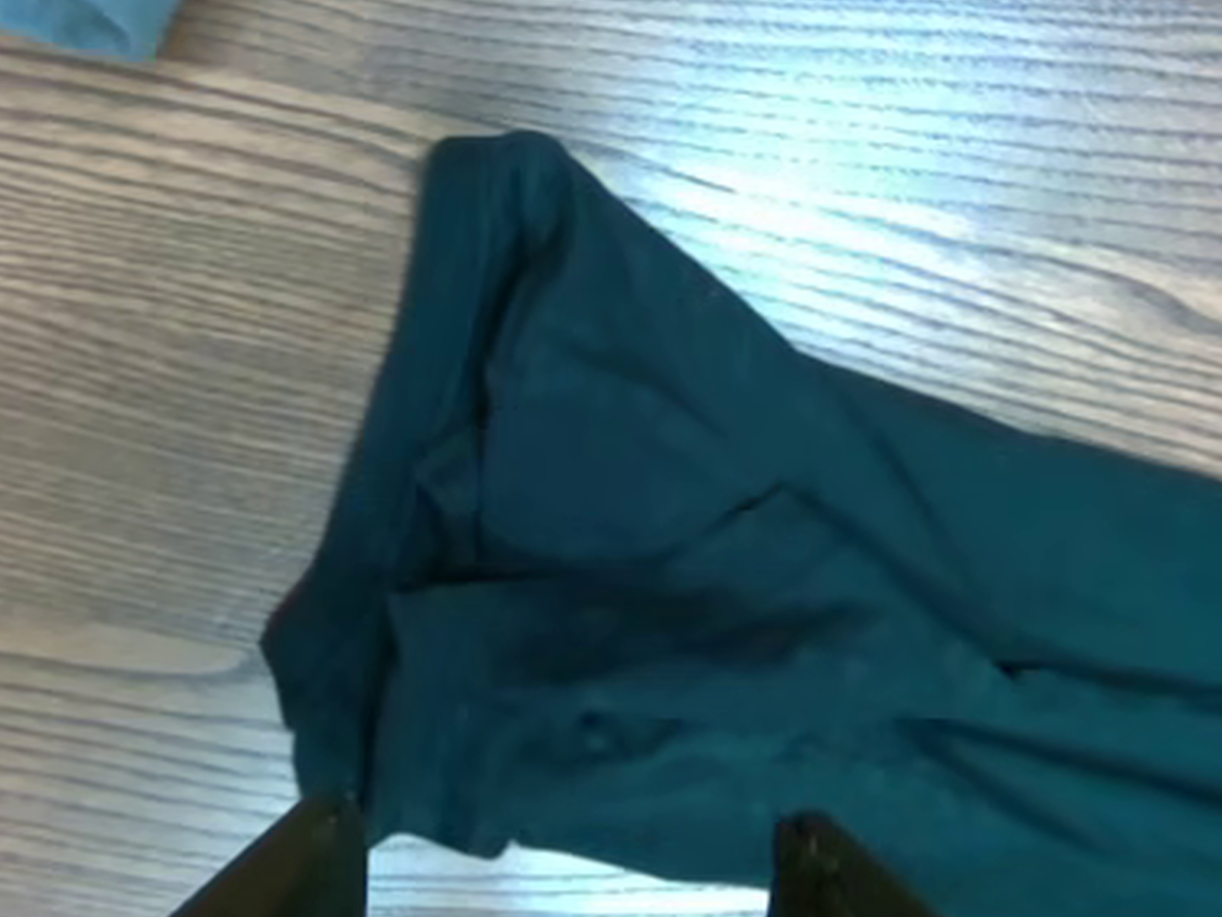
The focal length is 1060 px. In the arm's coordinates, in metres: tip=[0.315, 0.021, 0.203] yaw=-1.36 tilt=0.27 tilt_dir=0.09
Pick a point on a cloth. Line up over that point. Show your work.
Cloth: pixel (713, 596)
Spot straight below the gripper: (548, 458)
Offset right in the picture: about 0.048 m
Offset up in the picture: about -0.041 m
Picture right, in the arm's axes = (cos(yaw), sin(yaw)) = (cos(-1.36), sin(-1.36)) = (0.209, -0.978)
Picture up, in the arm's axes = (-sin(yaw), cos(yaw)) = (0.978, 0.209)
Move = offset right * picture right + offset up * picture up = 0.048 * (0.209, -0.978) + (-0.041) * (0.978, 0.209) = (-0.030, -0.056) m
Target = tip + move = (0.315, 0.021) + (-0.030, -0.056) = (0.285, -0.035) m
Length of the move = sqrt((-0.030)^2 + (-0.056)^2) = 0.064 m
Lined up before moving (within 0.02 m)? 0.064 >= 0.02, so no
